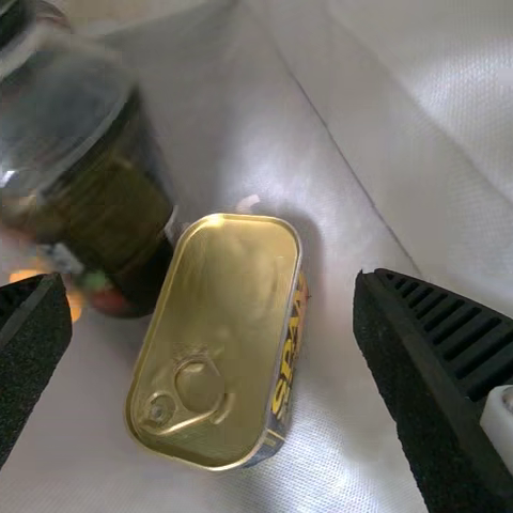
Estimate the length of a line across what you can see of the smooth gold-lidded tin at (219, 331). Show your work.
Physical size ≈ 10.2 cm
Edges: (199, 465), (237, 215)
Apparent size = sqrt((237 - 199)^2 + (465 - 215)^2) = 253 px
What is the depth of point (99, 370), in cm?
20.6
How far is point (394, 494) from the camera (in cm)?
17.2
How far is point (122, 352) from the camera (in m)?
0.209
